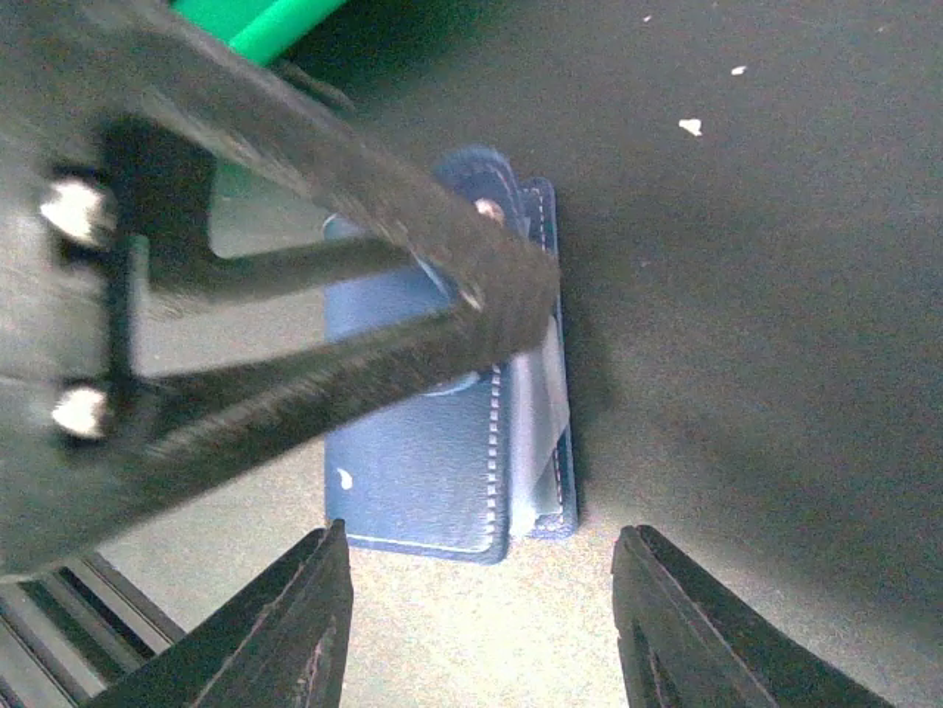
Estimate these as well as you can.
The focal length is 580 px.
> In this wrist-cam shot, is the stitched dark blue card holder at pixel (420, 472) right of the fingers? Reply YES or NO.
NO.
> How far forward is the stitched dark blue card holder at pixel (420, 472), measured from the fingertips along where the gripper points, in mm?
About 33 mm along the axis.
